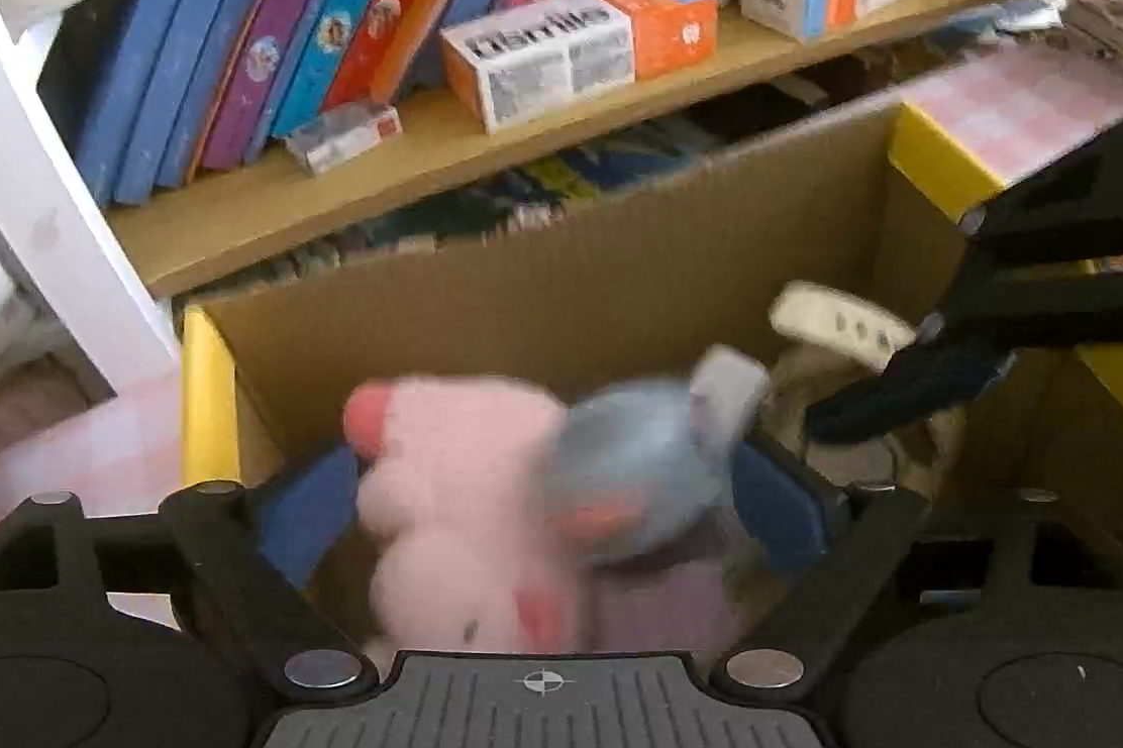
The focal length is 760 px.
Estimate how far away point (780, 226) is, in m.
0.240
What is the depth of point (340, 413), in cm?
23.3
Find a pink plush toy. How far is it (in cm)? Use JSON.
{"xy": [474, 573], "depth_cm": 17.1}
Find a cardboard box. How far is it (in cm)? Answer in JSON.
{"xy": [519, 63], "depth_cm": 36.3}
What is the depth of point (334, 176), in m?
0.366
